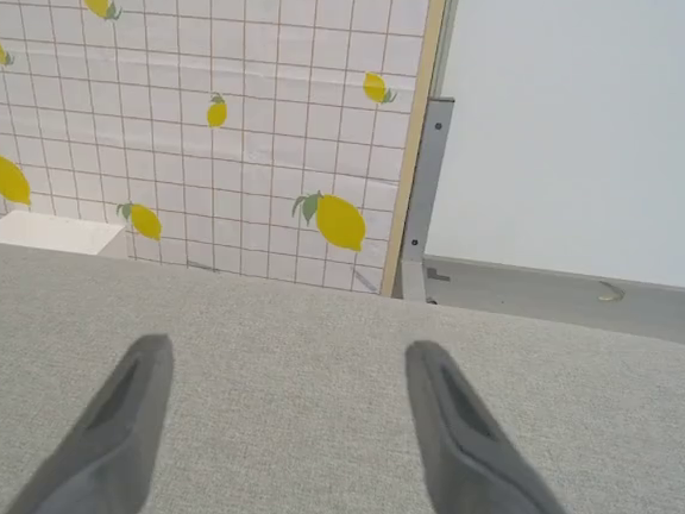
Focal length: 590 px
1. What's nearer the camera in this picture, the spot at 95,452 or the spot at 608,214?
the spot at 95,452
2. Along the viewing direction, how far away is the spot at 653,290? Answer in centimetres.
119.3 centimetres
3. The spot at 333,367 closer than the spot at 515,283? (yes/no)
yes
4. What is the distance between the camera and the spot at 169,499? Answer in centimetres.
25.9 centimetres
